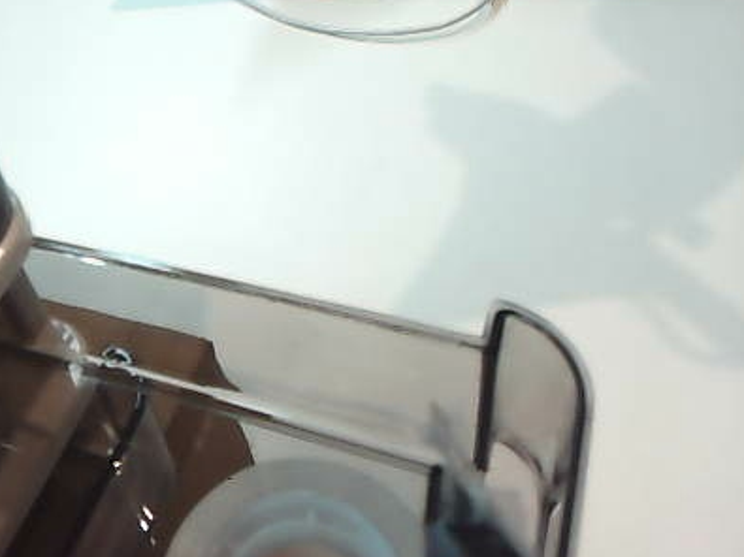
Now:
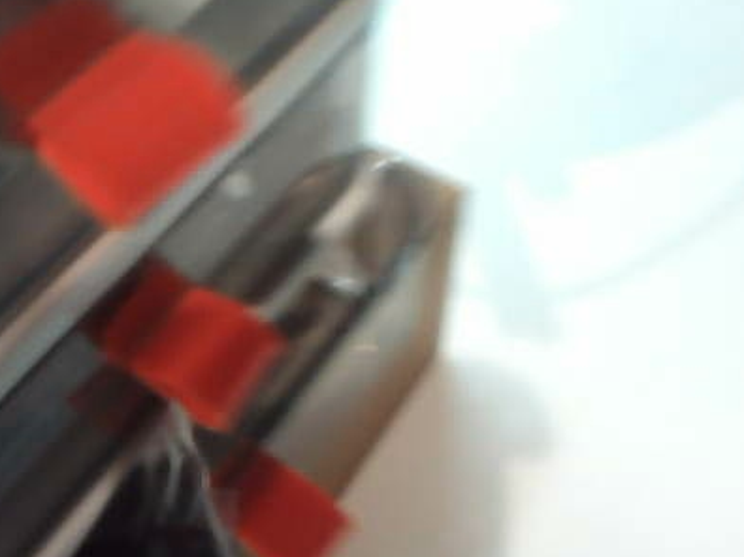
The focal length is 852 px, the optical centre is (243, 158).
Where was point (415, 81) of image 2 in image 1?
[192, 235]
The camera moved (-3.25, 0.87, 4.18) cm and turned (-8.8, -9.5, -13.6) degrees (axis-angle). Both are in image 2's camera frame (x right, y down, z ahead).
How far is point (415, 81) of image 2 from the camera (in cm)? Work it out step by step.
In image 1: (192, 235)
Lens distortion: small
Corrected for the turn = (192, 235) rotated by (8.8, 9.5, 13.6) degrees = (331, 107)
Disparity in x = 331 − 415 = -84 px
Pixels from centre = 331 − 243 = 88 px
Depth = (focal length × move right − pixels from centre × move ahead) / disparity = (852 × (-3.25) − 88 × 4.18) / (-84) = (-2769 − 367.84) / (-84) = -3136.84 / (-84) = 37.3 cm
